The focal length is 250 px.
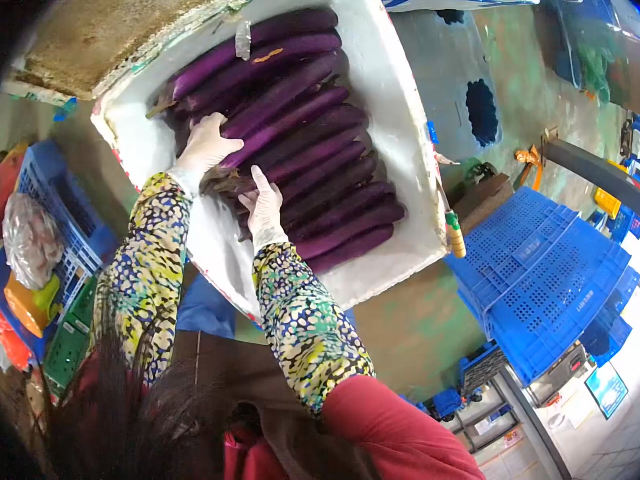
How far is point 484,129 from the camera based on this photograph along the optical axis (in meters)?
0.67

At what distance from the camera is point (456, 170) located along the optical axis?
2.923ft

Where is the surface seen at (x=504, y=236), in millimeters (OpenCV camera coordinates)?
(692, -15, 738)

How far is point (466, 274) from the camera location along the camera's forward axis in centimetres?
76.2

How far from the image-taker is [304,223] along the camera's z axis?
1.863 feet

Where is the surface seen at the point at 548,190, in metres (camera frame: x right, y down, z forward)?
(1.558, -0.361, 1.108)

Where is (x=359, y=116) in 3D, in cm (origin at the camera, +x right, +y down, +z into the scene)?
(8.7, -28.8, 51.4)

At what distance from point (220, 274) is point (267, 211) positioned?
0.14 m

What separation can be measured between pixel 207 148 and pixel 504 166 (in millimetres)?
1254

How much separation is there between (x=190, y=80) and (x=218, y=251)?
1.031 ft

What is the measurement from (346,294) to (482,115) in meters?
0.76

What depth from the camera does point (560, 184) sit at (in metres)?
1.07

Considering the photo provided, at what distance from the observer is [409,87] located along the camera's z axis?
29.6cm

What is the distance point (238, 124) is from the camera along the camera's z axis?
1.227 feet

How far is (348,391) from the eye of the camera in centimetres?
21.9

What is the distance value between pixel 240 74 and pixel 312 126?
0.596ft

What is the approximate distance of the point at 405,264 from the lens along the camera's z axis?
504mm
